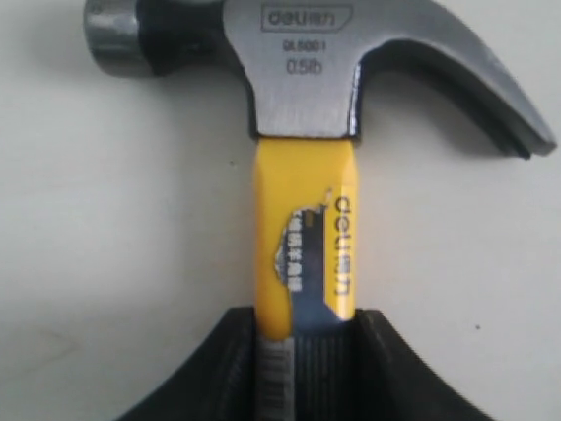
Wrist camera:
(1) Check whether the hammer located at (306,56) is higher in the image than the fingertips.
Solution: yes
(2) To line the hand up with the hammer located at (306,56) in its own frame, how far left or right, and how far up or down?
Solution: left by 0.1 cm; up by 6.7 cm
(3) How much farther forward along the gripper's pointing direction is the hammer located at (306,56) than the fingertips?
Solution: 0.5 cm
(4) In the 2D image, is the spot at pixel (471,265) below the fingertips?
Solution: no
